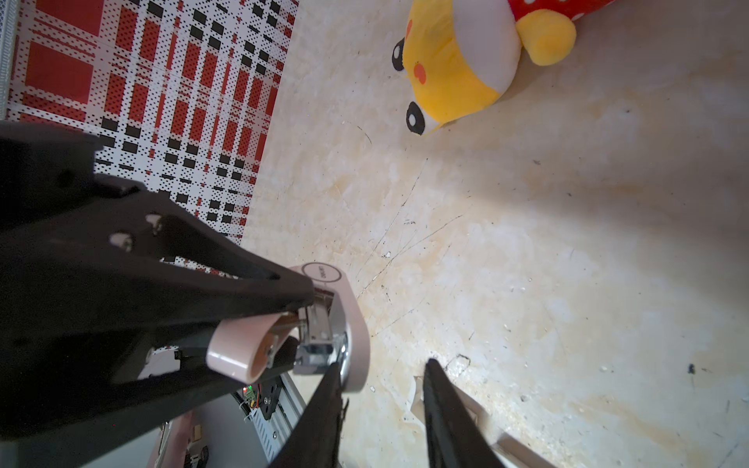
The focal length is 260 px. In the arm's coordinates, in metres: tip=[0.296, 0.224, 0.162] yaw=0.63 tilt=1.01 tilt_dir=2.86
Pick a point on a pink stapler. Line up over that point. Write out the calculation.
Pink stapler: at (355, 320)
Spot straight below the gripper: (515, 338)
Gap right in the picture: about -0.018 m
Gap up in the picture: about 0.018 m
Picture right, in the arm's axes = (cos(yaw), sin(yaw)) = (cos(0.63), sin(0.63)) = (0.808, 0.589)
Picture up, in the arm's axes = (-sin(yaw), cos(yaw)) = (-0.589, 0.808)
Move = gap right * picture right + gap up * picture up = -0.018 * (0.808, 0.589) + 0.018 * (-0.589, 0.808) = (-0.025, 0.004) m
Goal = tip + move = (0.296, 0.224) + (-0.025, 0.004) = (0.271, 0.228) m
Distance to move = sqrt((-0.025)^2 + 0.004^2) = 0.025 m
Lined up to begin with (within 0.02 m)? 0.025 >= 0.02, so no
